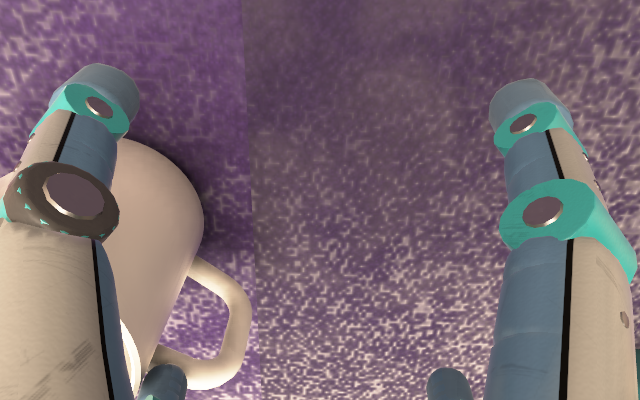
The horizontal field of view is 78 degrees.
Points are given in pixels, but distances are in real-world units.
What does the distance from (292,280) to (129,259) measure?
11.2cm

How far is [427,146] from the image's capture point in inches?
7.66

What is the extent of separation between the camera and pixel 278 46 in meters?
0.173

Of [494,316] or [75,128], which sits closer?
[75,128]

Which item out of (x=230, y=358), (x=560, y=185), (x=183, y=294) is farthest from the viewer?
(x=183, y=294)

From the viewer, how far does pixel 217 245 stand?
0.221 m

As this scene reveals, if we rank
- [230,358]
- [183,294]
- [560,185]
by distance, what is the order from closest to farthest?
1. [560,185]
2. [230,358]
3. [183,294]

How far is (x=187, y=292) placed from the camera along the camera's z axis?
237 millimetres

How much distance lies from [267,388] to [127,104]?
24.0 centimetres

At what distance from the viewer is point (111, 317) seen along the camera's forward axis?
5.3 centimetres

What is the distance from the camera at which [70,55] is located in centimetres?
17.5

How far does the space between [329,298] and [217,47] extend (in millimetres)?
151

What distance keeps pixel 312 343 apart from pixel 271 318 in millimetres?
33

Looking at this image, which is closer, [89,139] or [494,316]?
[89,139]

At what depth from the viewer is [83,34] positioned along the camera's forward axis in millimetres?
171

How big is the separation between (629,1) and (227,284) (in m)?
0.219

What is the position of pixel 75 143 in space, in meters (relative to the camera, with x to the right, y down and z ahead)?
(-0.042, -0.010, 0.069)

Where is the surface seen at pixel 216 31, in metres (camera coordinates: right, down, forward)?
(-0.045, -0.073, 0.171)

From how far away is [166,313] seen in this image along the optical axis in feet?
0.507

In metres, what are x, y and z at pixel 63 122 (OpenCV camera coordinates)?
(-0.046, -0.014, 0.071)

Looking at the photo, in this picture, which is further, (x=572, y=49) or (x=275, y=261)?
(x=275, y=261)

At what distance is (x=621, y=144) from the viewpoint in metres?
0.195

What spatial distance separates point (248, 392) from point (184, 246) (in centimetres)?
15.4
